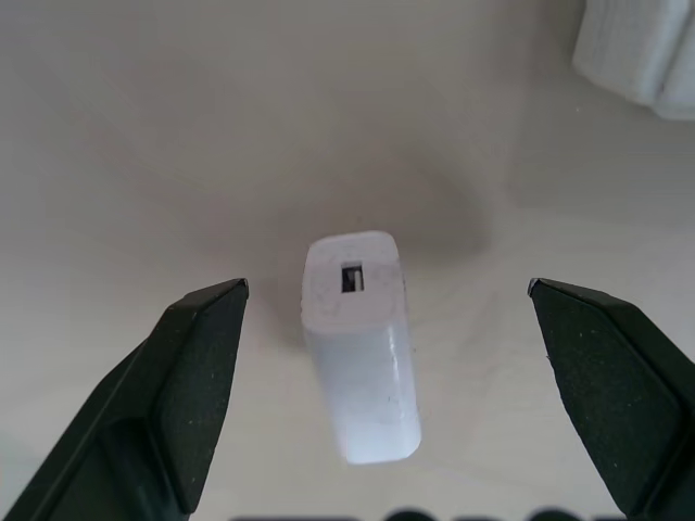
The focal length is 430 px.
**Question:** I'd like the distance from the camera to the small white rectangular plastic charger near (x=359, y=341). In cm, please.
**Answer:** 9 cm.

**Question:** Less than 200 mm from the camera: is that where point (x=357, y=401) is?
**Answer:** Yep.

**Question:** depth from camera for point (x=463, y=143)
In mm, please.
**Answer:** 101 mm.

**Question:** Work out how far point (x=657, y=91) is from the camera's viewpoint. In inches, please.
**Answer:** 3 in.

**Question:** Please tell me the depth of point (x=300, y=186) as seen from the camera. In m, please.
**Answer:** 0.11 m.

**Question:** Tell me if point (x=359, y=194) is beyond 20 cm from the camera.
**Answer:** Nope.

